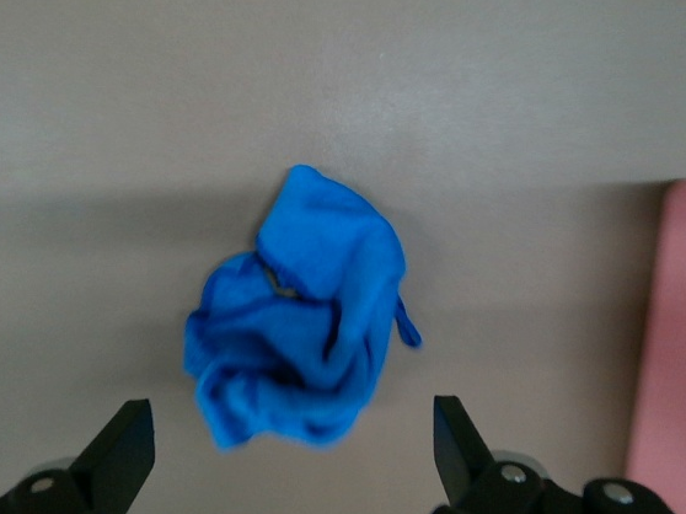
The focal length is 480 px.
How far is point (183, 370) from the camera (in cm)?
27.0
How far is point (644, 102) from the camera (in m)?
0.252
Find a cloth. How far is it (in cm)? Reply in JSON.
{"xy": [288, 332], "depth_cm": 24.2}
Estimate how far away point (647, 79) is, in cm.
25.0
